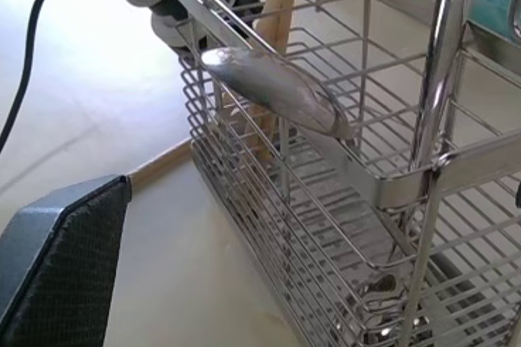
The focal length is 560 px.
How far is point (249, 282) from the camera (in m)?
0.305
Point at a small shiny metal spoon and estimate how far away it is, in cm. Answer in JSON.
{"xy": [264, 78], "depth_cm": 16.0}
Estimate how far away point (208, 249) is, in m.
0.327
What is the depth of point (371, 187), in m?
0.151
